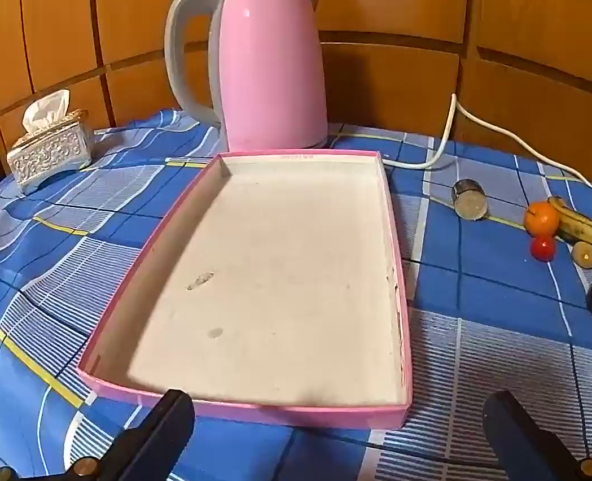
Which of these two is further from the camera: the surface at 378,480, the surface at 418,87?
The surface at 418,87
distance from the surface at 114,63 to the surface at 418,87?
66 cm
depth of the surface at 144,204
39 cm
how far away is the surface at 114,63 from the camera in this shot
65 cm
